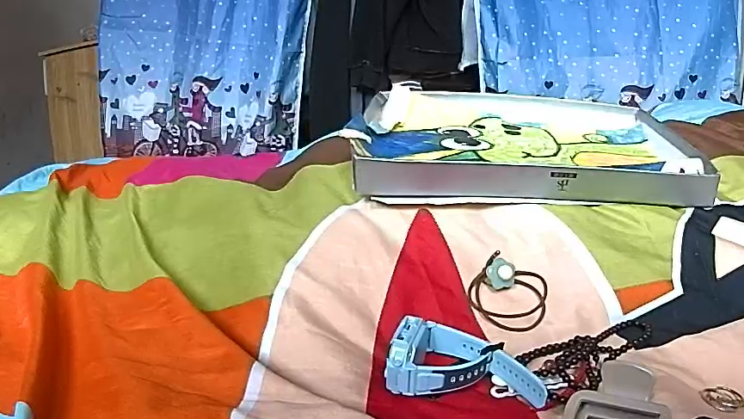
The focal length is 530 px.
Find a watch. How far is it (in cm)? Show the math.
Pixel: (416, 335)
Edge pixels: (387, 353), (525, 367)
Apparent span = sqrt((525 - 387)**2 + (367 - 353)**2) = 139 px
Real span ~ 9.1 cm
Distance from the camera = focal length * real span / apparent span = 530 * 9.1 / 139 = 34.7 cm
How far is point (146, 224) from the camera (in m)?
0.483
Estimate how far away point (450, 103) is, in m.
0.642
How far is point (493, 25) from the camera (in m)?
1.076
